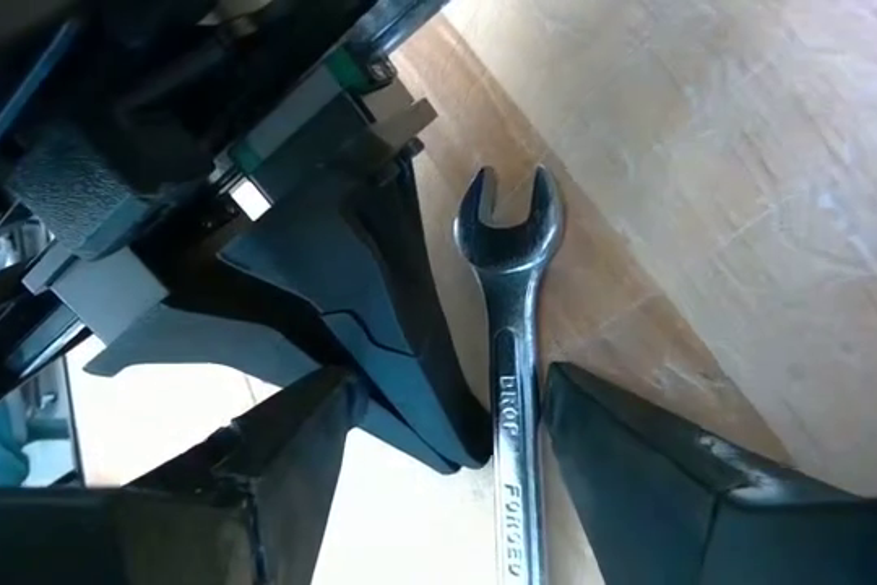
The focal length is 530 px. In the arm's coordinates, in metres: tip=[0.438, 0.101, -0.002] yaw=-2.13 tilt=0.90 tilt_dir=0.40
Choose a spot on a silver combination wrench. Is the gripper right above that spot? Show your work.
Silver combination wrench: at (512, 374)
Where the gripper would land: (448, 383)
Error right in the image: about 0.009 m
Error up in the image: about 0.002 m
Image right, in the arm's axes = (cos(yaw), sin(yaw)) = (cos(-2.13), sin(-2.13)) = (-0.531, -0.848)
Image up, in the arm's axes = (-sin(yaw), cos(yaw)) = (0.848, -0.531)
Move = error right * image right + error up * image up = 0.009 * (-0.531, -0.848) + 0.002 * (0.848, -0.531) = (-0.003, -0.009) m
Target = tip + move = (0.438, 0.101) + (-0.003, -0.009) = (0.435, 0.092) m
Distance to move = sqrt((-0.003)^2 + (-0.009)^2) = 0.009 m
Lined up (within 0.02 m)? 0.009 < 0.02, so yes
